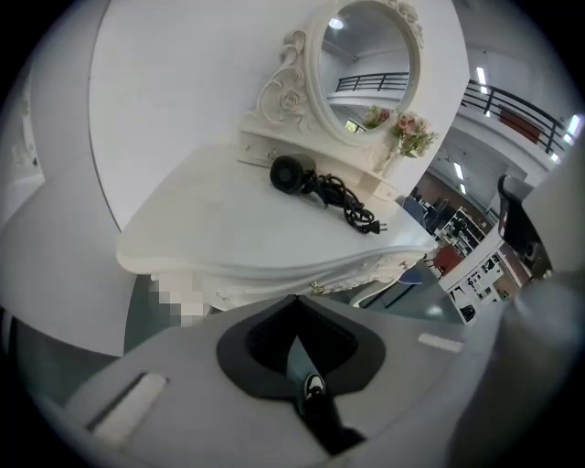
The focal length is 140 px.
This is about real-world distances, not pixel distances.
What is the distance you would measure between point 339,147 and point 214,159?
431mm

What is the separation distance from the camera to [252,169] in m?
0.31

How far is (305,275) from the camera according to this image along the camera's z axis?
16.5cm

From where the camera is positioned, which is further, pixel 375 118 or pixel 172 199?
pixel 375 118

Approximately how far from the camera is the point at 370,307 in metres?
1.02

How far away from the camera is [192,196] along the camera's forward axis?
18.0cm

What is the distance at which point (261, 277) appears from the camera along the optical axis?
14.0 cm

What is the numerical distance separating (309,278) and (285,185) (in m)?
0.18

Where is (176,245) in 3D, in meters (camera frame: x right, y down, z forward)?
(-0.125, 0.014, 0.121)

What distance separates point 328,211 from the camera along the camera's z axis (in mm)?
280

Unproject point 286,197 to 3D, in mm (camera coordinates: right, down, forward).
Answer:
(-15, -66, 261)

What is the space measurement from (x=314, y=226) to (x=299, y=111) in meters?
0.38

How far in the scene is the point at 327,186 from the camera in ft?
0.84

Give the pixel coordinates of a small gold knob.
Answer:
(316, 289)

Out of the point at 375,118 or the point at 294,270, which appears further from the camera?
the point at 375,118

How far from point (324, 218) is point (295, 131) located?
0.33 metres

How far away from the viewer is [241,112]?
317mm

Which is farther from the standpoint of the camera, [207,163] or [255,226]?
[207,163]
